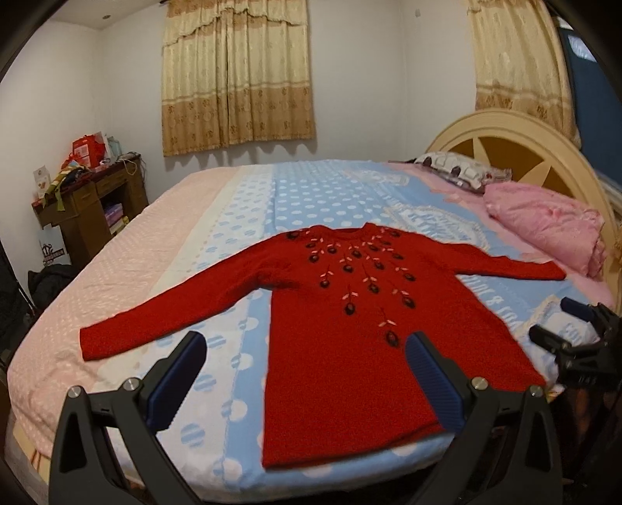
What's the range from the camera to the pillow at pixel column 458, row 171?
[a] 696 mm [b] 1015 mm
b
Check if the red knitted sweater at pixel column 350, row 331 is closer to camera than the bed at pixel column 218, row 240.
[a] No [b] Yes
b
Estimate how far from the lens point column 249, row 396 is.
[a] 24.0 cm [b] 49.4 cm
a
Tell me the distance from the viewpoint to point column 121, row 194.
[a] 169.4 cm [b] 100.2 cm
a
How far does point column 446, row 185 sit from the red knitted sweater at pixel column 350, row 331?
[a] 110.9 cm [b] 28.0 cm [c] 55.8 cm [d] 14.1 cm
a
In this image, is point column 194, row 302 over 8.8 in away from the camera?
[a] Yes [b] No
a
